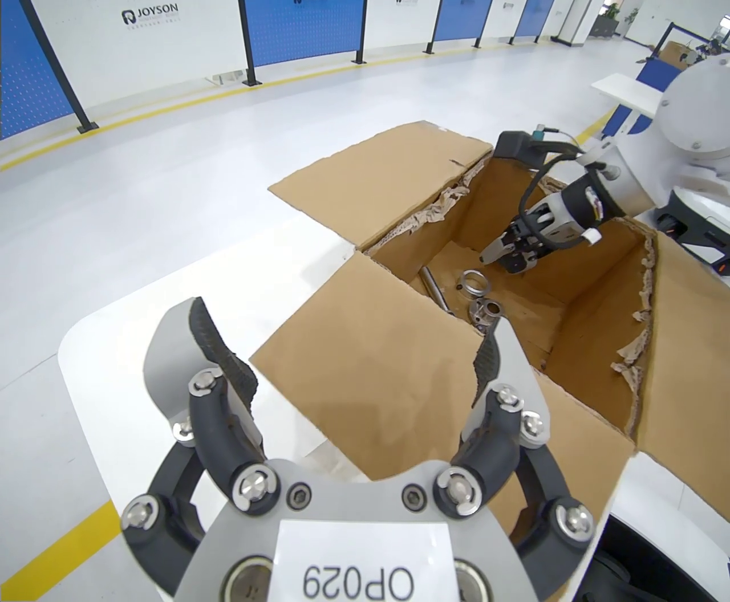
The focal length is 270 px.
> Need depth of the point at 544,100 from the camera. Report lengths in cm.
290.8 centimeters.
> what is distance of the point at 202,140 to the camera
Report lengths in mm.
1843 millimeters.
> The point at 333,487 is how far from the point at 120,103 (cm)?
311.5 centimeters.
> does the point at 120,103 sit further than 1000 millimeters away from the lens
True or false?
True.
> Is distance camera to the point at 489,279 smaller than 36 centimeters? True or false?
False.
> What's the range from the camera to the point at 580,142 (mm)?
2401 millimeters.
